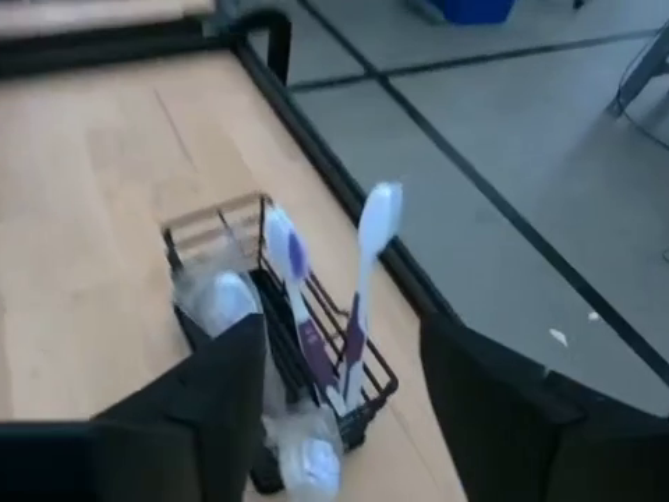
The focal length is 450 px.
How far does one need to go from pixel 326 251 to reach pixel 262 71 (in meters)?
0.261

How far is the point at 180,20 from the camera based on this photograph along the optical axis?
0.569 metres

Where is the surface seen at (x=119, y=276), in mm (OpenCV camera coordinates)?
(-174, 21, 350)

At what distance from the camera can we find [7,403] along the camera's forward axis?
0.277m

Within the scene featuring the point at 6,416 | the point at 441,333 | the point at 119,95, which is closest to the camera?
the point at 441,333

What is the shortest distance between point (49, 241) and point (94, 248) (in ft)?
0.125

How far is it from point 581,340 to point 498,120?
1079 mm

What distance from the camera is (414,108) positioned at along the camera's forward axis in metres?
2.024

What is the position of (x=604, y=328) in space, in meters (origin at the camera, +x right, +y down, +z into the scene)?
(0.825, 0.238, 1.443)

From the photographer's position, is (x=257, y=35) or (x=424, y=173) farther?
(x=424, y=173)

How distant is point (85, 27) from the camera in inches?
20.65

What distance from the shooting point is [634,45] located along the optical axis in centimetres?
281.2

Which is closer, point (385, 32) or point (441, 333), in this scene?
point (441, 333)

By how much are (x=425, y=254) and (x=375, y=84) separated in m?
0.975

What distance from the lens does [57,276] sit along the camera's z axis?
1.113 feet

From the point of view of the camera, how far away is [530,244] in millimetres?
1611

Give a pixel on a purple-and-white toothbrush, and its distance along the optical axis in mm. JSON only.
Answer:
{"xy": [363, 279], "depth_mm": 213}

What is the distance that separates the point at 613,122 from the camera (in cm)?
222.2
